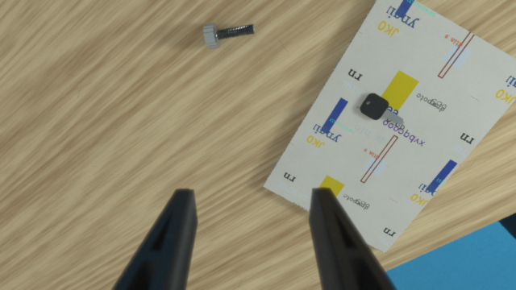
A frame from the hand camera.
how far ahead along the gripper direction is the bolt
No need to be exact. Write numbers in words.
Two hundred sixty millimetres

Report fingertip-to-book range. No need to be exact. Write numbers in words.
Two hundred eighty-three millimetres

What distance separates the key from the camera? No need to be exact. Write numbers in words.
Three hundred thirty-seven millimetres

How distant is the point at x=334, y=88 from the gripper fingertips? No need to be exact. Write numbers in words.
Two hundred sixty millimetres

Teleop here — fingers closer to the point at x=229, y=223 or the point at x=92, y=200?
The point at x=229, y=223

is it lined up with the bolt within 20 millimetres or not
No

The key sideways from the fingers: how far? No need to be exact. Write numbers in words.
Right one hundred twenty-two millimetres

